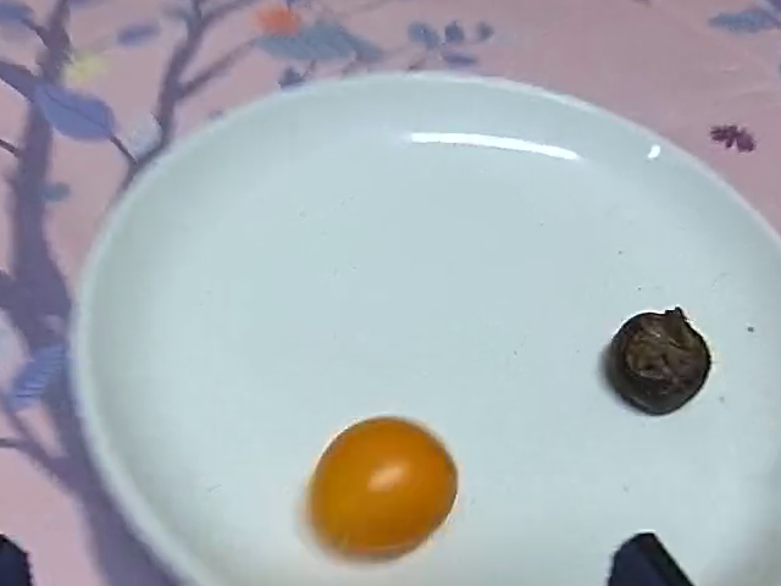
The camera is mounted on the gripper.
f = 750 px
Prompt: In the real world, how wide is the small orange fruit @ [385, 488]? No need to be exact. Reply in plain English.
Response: My estimate is 4 centimetres.

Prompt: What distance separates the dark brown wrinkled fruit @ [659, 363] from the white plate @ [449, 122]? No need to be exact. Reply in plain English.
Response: I get 14 centimetres.

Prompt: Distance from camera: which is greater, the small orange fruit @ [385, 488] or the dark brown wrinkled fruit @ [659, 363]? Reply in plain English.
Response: Looks like the dark brown wrinkled fruit.

